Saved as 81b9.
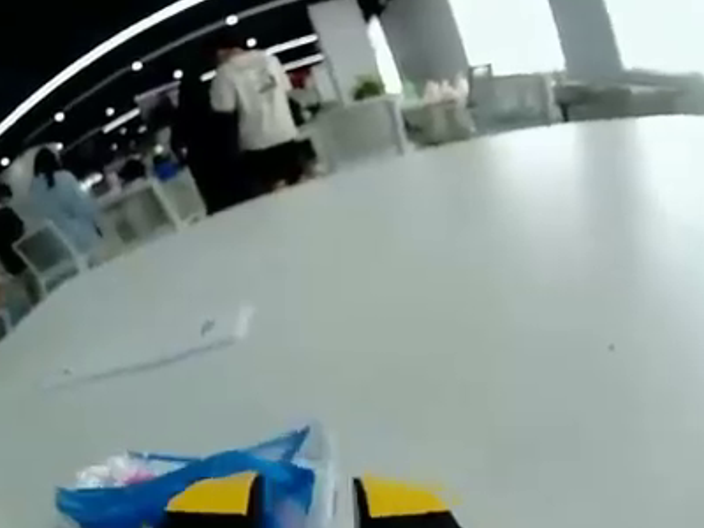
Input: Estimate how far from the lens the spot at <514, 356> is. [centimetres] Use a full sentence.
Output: The spot at <514, 356> lies at roughly 20.3 cm from the camera.
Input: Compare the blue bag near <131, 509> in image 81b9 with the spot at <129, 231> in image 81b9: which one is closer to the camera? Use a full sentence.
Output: Between the blue bag near <131, 509> in image 81b9 and the spot at <129, 231> in image 81b9, the one closer to the camera is the blue bag near <131, 509> in image 81b9.
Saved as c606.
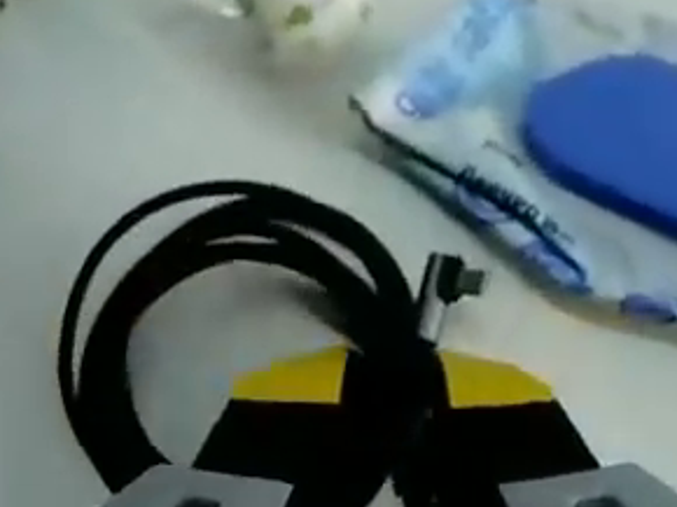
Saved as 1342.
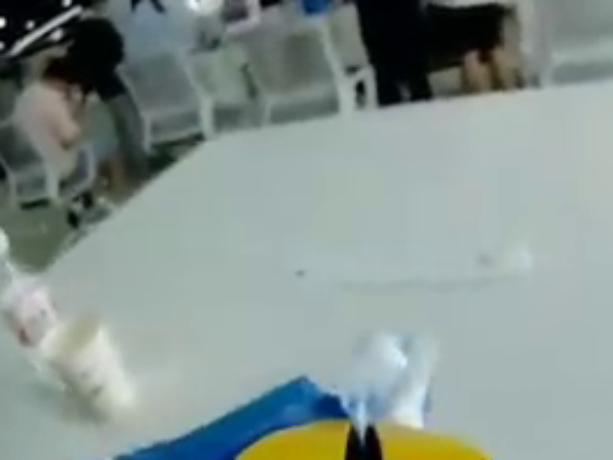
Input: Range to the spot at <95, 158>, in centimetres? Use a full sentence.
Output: Along the camera's viewing axis, the spot at <95, 158> is 271.2 cm out.
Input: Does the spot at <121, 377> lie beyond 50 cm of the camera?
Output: no
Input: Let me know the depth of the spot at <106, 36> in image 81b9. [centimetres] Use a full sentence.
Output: The range from the camera to the spot at <106, 36> in image 81b9 is 283.1 cm.
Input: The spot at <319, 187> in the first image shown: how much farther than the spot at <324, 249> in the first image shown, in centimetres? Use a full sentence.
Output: Along the optical axis, the spot at <319, 187> in the first image shown lies beyond the spot at <324, 249> in the first image shown by 33.7 cm.
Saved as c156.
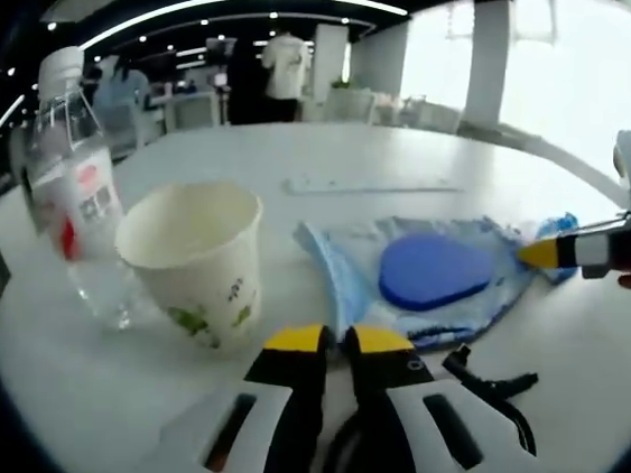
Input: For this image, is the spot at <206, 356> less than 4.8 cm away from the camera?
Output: no
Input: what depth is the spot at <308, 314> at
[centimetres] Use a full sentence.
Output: Relative to the camera, the spot at <308, 314> sits at a depth of 14.6 cm.
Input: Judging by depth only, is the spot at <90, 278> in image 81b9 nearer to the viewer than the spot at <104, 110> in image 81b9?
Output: yes
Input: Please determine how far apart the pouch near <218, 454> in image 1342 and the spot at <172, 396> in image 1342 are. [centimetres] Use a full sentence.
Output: The distance separating the pouch near <218, 454> in image 1342 and the spot at <172, 396> in image 1342 is roughly 28.5 cm.
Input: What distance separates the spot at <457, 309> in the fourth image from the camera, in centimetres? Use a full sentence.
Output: The camera sees the spot at <457, 309> in the fourth image at a depth of 14.0 cm.
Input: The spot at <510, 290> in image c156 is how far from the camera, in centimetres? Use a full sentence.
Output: Seen from the camera, the spot at <510, 290> in image c156 lies at a depth of 14.2 cm.
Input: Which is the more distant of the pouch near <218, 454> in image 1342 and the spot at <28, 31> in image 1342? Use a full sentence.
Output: Measured from the camera, the farther of the pouch near <218, 454> in image 1342 and the spot at <28, 31> in image 1342 is the spot at <28, 31> in image 1342.
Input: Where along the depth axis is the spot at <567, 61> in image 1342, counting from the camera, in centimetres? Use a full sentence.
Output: The depth of the spot at <567, 61> in image 1342 is 173.2 cm.
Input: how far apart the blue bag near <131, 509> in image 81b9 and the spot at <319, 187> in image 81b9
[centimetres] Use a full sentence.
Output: Between the blue bag near <131, 509> in image 81b9 and the spot at <319, 187> in image 81b9, the distance is 72.2 cm.
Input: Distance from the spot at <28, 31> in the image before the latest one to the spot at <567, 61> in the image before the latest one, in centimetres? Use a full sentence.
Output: Going straight from the spot at <567, 61> in the image before the latest one to the spot at <28, 31> in the image before the latest one covers 488.1 cm.
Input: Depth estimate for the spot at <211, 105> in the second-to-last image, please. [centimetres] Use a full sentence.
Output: The range from the camera to the spot at <211, 105> in the second-to-last image is 246.4 cm.
